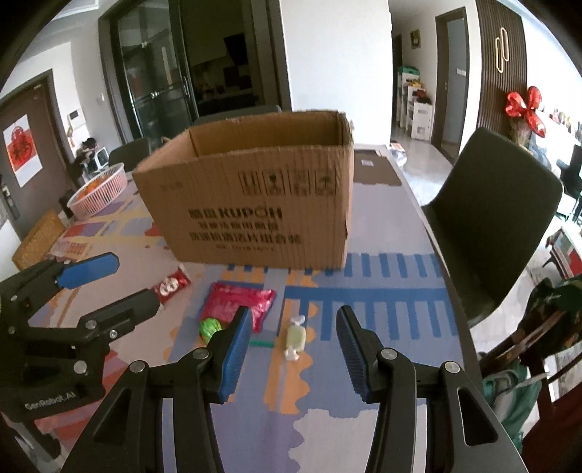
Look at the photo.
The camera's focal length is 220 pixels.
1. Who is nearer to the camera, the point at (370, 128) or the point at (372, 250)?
the point at (372, 250)
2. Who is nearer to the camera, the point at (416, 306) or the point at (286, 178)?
the point at (286, 178)
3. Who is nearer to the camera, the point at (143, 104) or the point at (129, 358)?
the point at (129, 358)
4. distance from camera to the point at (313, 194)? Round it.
18 cm
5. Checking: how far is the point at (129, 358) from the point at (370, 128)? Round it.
145 cm
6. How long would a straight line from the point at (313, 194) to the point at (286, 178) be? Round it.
3 cm
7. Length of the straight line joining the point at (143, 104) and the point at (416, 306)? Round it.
216 cm
